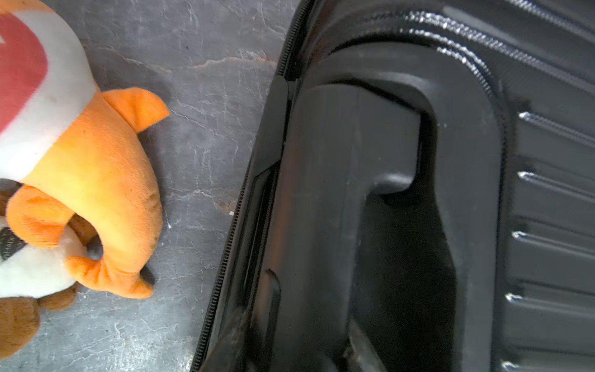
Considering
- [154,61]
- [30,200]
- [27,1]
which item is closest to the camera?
[27,1]

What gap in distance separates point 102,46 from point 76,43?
0.059 metres

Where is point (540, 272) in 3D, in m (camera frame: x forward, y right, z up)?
(0.103, 0.103, -0.034)

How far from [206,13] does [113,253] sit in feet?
0.728

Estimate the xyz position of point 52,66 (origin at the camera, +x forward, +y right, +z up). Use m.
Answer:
(0.143, -0.148, 0.068)

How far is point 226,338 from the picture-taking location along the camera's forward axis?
0.080 m

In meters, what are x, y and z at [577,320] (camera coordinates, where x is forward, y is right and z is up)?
(0.106, 0.121, -0.054)

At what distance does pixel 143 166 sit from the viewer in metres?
0.187

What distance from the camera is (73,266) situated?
176 mm

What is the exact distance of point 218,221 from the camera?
23.8cm

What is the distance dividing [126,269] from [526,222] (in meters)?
0.253

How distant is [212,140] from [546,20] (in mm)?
230

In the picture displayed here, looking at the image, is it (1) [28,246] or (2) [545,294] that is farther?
(1) [28,246]

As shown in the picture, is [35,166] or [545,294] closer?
[545,294]

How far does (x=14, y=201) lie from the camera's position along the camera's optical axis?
6.16 inches

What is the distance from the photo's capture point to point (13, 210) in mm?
156

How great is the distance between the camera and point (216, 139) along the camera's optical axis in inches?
9.38

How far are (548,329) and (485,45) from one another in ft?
0.369

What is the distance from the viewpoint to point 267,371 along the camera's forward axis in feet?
0.240

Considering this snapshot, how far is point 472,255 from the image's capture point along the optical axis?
8.8cm

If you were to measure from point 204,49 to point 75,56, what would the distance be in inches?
4.21

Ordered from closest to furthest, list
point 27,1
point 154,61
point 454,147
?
point 454,147, point 27,1, point 154,61

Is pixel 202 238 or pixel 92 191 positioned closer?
pixel 92 191
